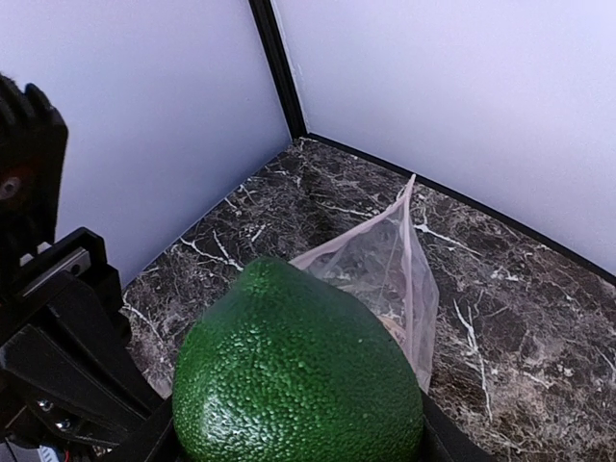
Q: the depth at point (365, 328)? Answer in millimeters. Leave out the unit.
A: 72
Q: Could you estimate how far point (541, 184) is from the camera? Answer in millimeters. Leave out the unit.
A: 396
Q: I need to know: is point (99, 354) nearer the camera than point (141, 214) is? (yes/no)
A: Yes
Q: How much larger is the depth of point (124, 160) than that of point (88, 66)? Answer in millimeters. Leave out the unit.
A: 118
Q: Tell me the distance from the viewpoint to point (286, 66). Answer in millimeters. Leave out the unit.
A: 632
